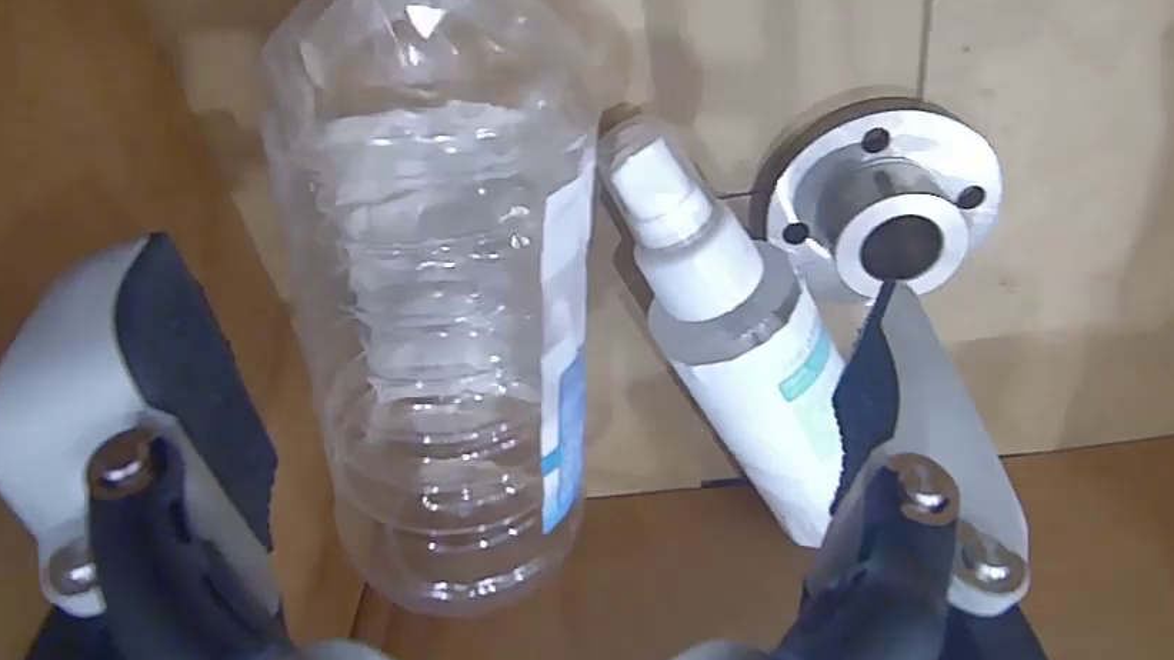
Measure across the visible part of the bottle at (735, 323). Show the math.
Actual size: about 3.9 cm
Edge pixels: (671, 366), (801, 280)
Size in pixels = sqrt((801 - 671)^2 + (366 - 280)^2) = 156 px
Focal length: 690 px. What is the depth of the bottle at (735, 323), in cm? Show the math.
Depth = focal length * actual size / size in pixels = 690 * 3.9 / 156 = 17.2 cm
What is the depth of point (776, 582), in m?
0.207
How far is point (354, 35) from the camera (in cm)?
13.3
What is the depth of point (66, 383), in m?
0.087
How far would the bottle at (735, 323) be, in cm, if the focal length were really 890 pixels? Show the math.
Depth = focal length * actual size / size in pixels = 890 * 3.9 / 156 = 22.2 cm
